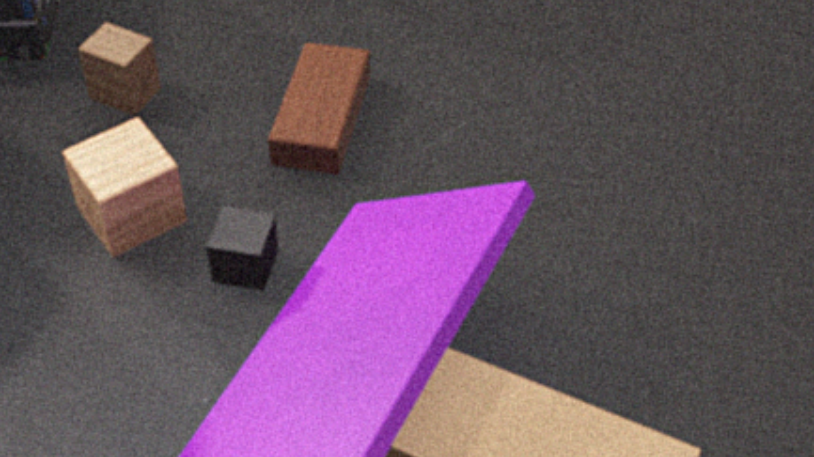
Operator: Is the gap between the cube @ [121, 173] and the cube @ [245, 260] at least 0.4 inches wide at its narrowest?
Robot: yep
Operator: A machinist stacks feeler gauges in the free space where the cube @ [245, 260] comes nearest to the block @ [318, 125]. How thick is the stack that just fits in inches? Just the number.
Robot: 1.8
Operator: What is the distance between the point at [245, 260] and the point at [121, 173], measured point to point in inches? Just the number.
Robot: 2.4
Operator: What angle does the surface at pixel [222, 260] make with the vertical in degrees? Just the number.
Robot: 0
